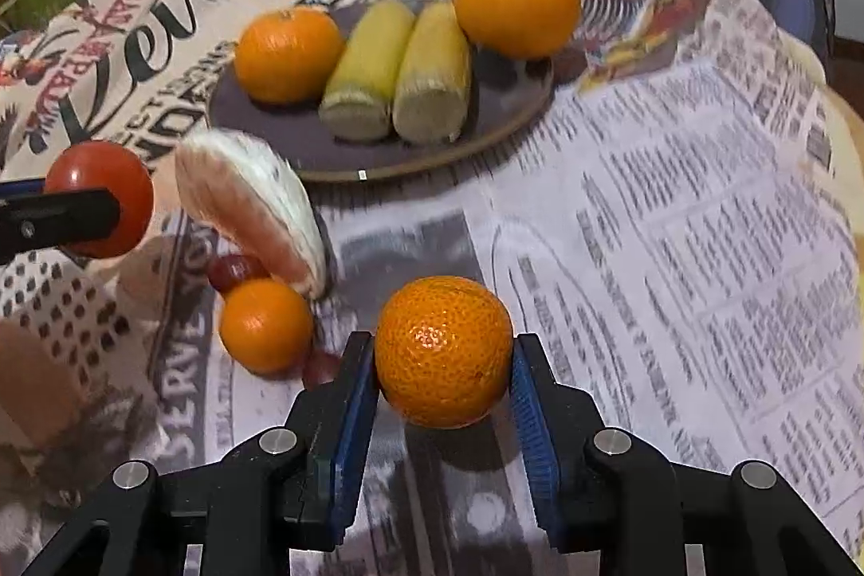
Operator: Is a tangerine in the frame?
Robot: yep
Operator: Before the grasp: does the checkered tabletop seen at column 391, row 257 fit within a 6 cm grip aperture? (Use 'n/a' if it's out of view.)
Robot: n/a
